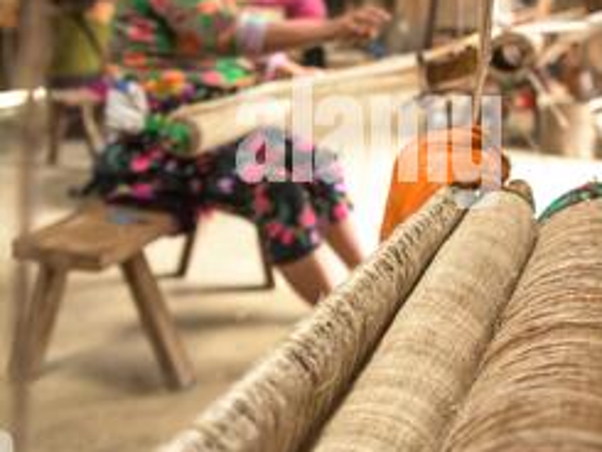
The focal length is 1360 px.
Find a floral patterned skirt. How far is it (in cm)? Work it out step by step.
Position in the image: (234, 185)
Edges: (97, 165), (350, 205)
Span in pixels = √((350 - 97)² + (205 - 165)²) = 256 px
Real span ≈ 59.2 cm
Depth = focal length × real span / span in pixels = 1360 × 59.2 / 256 = 314.5 cm
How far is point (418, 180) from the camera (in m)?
2.04
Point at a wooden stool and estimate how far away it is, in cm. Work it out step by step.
Position in the image: (94, 256)
Edges: (15, 241), (190, 364)
Span in pixels = √((190 - 15)² + (364 - 241)²) = 214 px
Real span ≈ 47.5 cm
Depth = focal length × real span / span in pixels = 1360 × 47.5 / 214 = 301.9 cm
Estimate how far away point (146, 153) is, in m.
3.14
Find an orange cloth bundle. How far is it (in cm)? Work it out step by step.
Position in the image: (441, 170)
Edges: (387, 200), (497, 148)
Span in pixels = √((497 - 387)² + (200 - 148)²) = 122 px
Real span ≈ 18.2 cm
Depth = focal length × real span / span in pixels = 1360 × 18.2 / 122 = 202.9 cm
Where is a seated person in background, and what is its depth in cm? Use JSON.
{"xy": [212, 65], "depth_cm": 316.1}
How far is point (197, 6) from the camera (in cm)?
306.3
